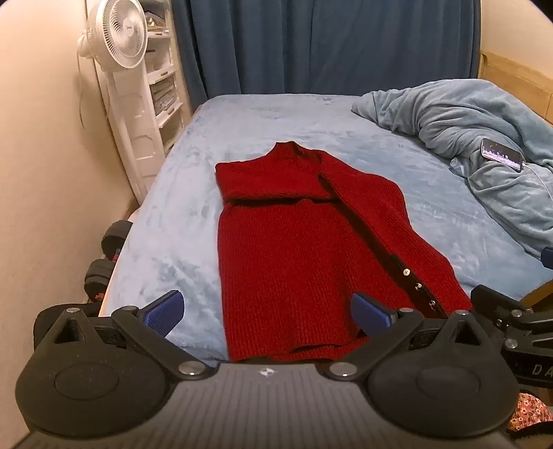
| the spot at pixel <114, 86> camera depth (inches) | 30 |
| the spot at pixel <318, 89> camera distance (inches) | 56 |
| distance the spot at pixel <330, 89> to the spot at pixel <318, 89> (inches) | 3 |
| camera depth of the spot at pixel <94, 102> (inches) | 34 |
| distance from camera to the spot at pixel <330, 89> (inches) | 56 |
